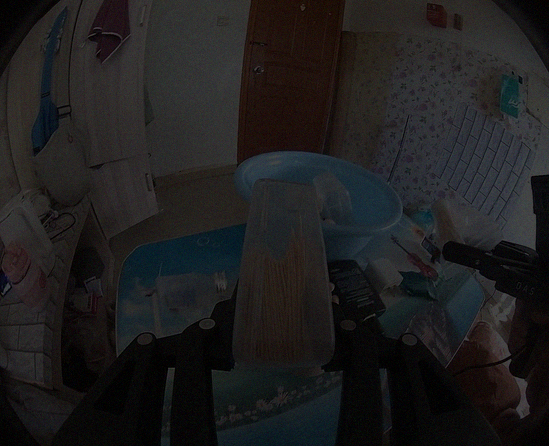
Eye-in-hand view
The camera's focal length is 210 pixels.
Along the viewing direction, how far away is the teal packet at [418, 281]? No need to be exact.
0.26 m
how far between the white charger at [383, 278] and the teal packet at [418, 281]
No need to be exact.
0.08 m
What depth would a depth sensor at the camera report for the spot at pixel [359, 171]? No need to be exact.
0.36 m
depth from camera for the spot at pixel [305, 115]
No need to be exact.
1.68 m
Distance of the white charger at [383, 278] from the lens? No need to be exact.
0.24 m
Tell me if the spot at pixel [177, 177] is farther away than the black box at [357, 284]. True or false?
true
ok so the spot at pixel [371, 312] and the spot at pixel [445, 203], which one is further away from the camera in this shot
the spot at pixel [371, 312]
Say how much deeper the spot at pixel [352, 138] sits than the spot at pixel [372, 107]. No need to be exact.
0.30 m
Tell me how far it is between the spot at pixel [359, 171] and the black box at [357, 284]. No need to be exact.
0.23 m
